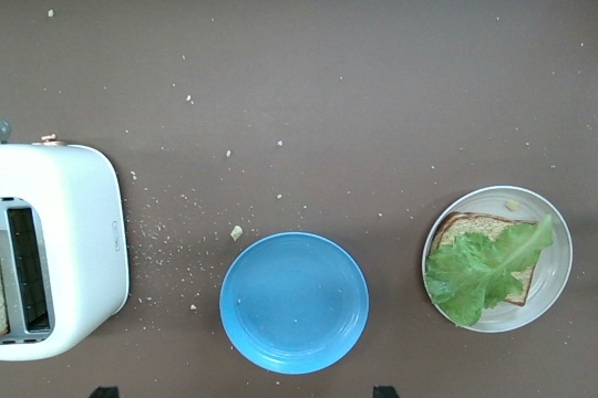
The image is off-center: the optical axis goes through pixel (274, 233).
(1) Assuming the axes x right, y forward, z up, what is the location of the lettuce leaf in cm relative to the camera?
Solution: [24.7, 54.5, -5.7]
(2) Identify the toaster and give its position relative to the camera as x, y, z in cm, using the axes x right, y forward, z up.
Solution: [-21.8, 41.1, 3.6]
